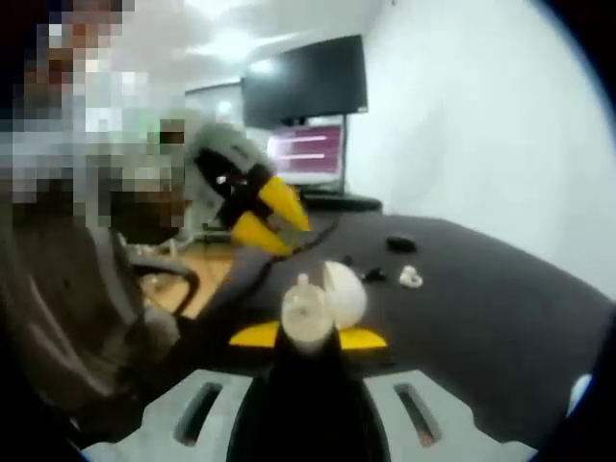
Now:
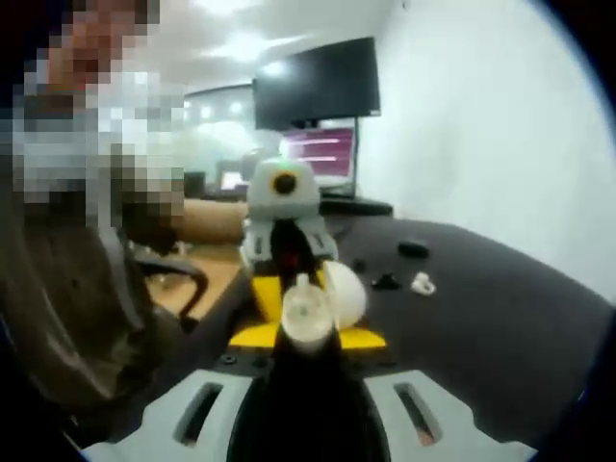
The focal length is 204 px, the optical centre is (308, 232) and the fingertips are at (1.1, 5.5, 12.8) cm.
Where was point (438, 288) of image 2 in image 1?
[426, 281]
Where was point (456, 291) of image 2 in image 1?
[447, 285]
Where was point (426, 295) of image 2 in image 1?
[414, 288]
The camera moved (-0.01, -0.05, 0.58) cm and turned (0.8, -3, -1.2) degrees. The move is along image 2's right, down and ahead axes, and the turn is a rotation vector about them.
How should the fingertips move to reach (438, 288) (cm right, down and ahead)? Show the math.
Match in image 1: (426, 281)
Lens distortion: too large to triangulate
Estimated depth ≈ 20.2 cm
Right of the camera ≈ 15.5 cm
Down from the camera ≈ 6.7 cm
From the fingertips = (right, down, depth) - fingertips = (15.5, 6.7, 20.2) - (1.1, 5.5, 12.8) = (14.4, 1.2, 7.4) cm
If I closed now, would that point be between the fingertips? no
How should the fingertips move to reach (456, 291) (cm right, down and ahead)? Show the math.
Match in image 1: (447, 285)
Lens distortion: too large to triangulate
Estimated depth ≈ 19.1 cm
Right of the camera ≈ 17.8 cm
Down from the camera ≈ 7.0 cm
From the fingertips = (right, down, depth) - fingertips = (17.8, 7.0, 19.1) - (1.1, 5.5, 12.8) = (16.7, 1.5, 6.3) cm
If I closed now, would that point be between the fingertips? no
